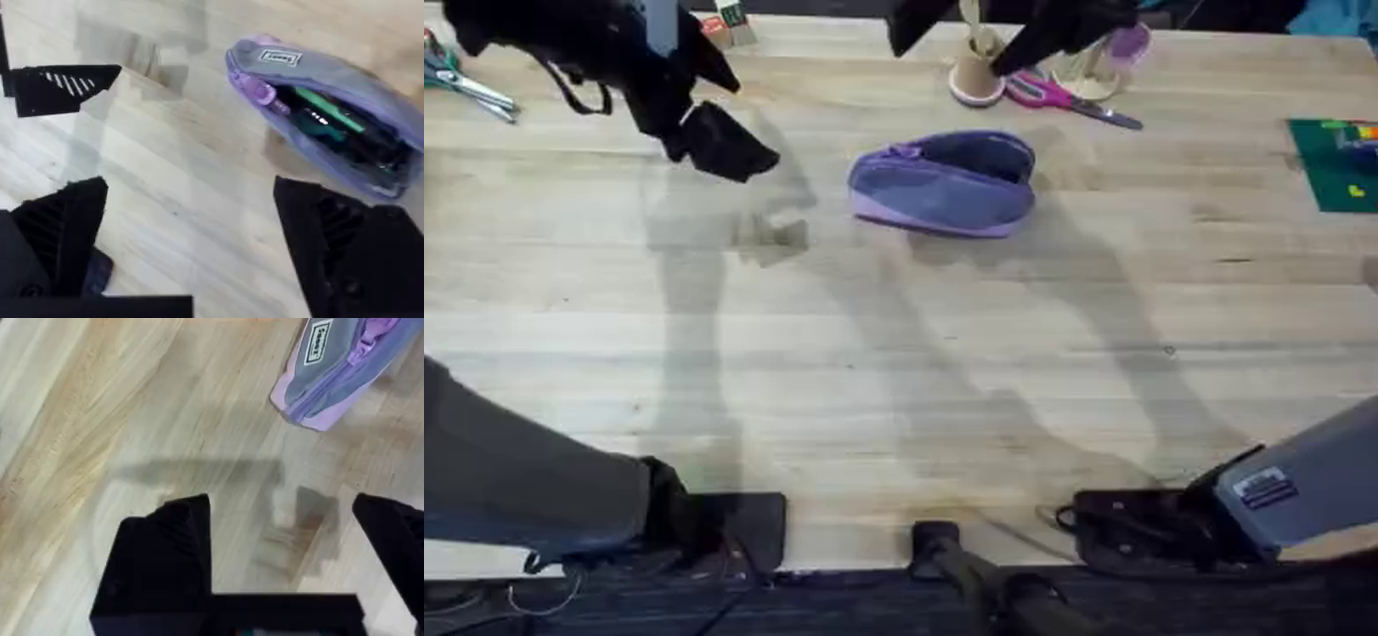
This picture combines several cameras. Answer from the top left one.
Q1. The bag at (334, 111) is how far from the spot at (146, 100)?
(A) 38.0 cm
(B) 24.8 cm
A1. B

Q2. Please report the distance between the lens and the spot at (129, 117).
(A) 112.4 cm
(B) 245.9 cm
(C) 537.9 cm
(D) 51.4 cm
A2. D

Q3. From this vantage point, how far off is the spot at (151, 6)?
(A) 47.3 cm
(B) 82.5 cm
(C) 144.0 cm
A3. A

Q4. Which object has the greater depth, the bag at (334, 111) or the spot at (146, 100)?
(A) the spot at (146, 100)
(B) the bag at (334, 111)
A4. A

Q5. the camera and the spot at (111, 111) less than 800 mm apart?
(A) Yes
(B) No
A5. A

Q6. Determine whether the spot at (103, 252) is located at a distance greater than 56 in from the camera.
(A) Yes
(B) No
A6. B

